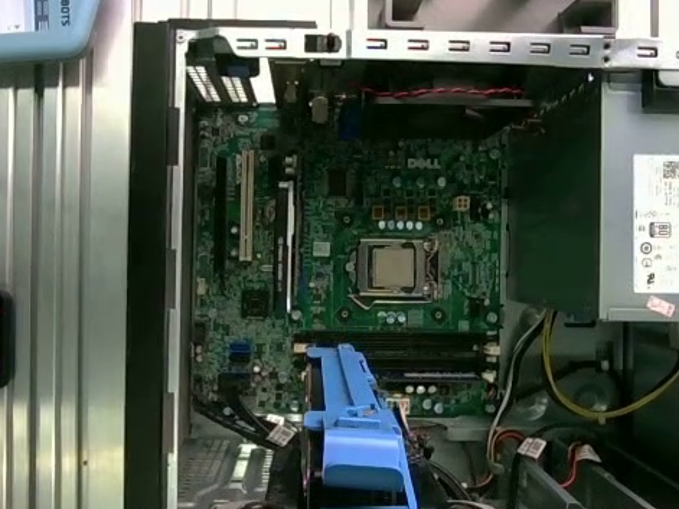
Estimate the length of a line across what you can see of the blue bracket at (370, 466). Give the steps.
Actual size ≈ 1.9 cm
Endpoints: (322, 471), (407, 463)
Apparent size = √((407 − 322)² + (471 − 463)²) = 85 px
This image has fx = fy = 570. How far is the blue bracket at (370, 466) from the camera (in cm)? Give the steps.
Depth = focal length × actual size / apparent size = 570 × 1.9 / 85 = 12.7 cm
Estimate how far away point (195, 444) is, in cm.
43.7
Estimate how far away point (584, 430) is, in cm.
43.7
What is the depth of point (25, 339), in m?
0.465
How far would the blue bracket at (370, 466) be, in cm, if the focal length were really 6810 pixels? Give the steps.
Depth = focal length × actual size / apparent size = 6810 × 1.9 / 85 = 152.2 cm
